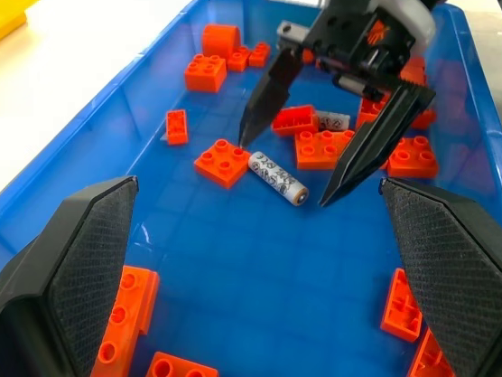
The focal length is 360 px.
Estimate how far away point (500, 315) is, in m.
0.06
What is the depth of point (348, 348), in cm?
16.8
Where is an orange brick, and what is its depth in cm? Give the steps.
Pixel: (205, 73)
Edge pixels: (185, 72), (226, 74)
Size in the image = √((226 − 185)² + (74 − 72)²) = 41 px
Actual size ≈ 3.7 cm
Distance = focal length × actual size ÷ size in the image = 360 × 3.7 ÷ 41 = 32.5 cm
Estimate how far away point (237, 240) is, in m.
0.21
